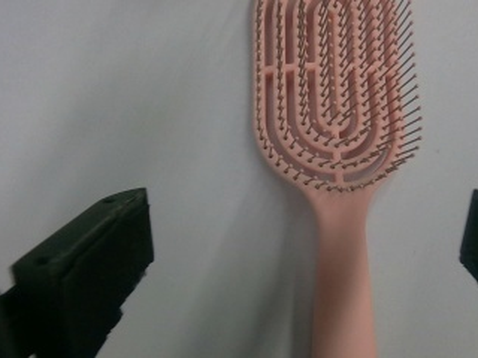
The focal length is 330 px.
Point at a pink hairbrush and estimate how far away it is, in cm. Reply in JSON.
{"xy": [336, 115], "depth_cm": 14.0}
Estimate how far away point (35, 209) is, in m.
0.152
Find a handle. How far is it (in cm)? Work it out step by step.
Location: (344, 339)
Edge pixels: (315, 281), (369, 281)
Span in pixels = 369 - 315 = 54 px
Actual span: about 2.2 cm
Distance = focal length * actual span / span in pixels = 330 * 2.2 / 54 = 13.4 cm
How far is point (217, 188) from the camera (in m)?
0.157
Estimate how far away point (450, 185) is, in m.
0.162
